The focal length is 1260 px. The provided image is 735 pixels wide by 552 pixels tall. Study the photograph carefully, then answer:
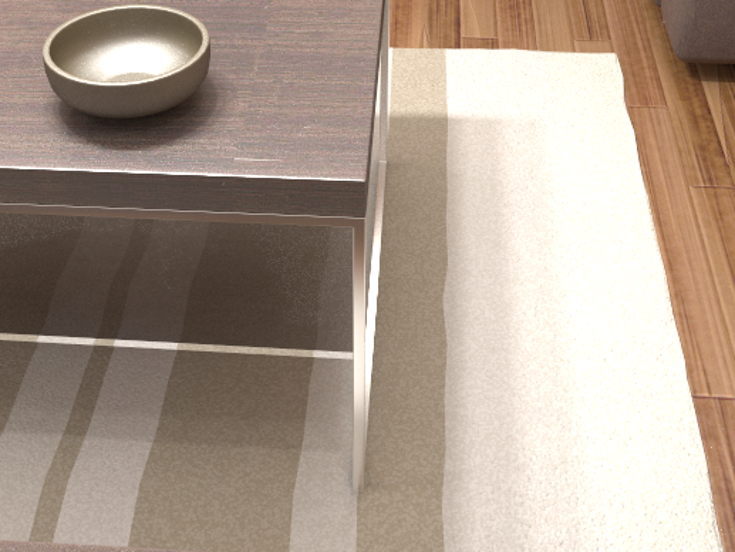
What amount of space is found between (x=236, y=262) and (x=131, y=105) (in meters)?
0.37

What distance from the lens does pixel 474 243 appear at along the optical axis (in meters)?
2.32

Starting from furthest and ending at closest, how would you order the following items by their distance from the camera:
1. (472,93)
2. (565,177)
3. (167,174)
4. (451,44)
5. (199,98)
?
(451,44), (472,93), (565,177), (199,98), (167,174)

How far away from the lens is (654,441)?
195 centimetres

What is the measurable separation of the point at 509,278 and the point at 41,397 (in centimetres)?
83

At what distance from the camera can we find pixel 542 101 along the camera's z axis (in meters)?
2.70

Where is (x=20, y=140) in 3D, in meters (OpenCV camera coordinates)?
(-0.44, -0.17, 1.58)

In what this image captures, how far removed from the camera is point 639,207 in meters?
2.41

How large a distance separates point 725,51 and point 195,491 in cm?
153

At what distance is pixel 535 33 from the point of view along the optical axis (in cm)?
295

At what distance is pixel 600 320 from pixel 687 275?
0.71 ft

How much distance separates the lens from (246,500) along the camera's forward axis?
1853 millimetres

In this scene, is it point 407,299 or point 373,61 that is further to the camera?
point 407,299

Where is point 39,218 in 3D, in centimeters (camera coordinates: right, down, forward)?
(-51, -9, 193)

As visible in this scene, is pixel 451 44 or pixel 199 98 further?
pixel 451 44

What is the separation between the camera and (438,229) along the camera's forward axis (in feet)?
7.70

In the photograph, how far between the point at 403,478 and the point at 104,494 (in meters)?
0.44

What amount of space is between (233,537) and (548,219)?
0.91 meters

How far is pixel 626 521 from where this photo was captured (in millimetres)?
1837

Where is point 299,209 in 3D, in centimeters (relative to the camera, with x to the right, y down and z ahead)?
(-8, -8, 155)

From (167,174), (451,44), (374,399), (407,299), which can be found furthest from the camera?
(451,44)

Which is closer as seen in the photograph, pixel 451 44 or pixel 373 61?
pixel 373 61

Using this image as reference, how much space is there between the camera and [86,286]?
1805mm
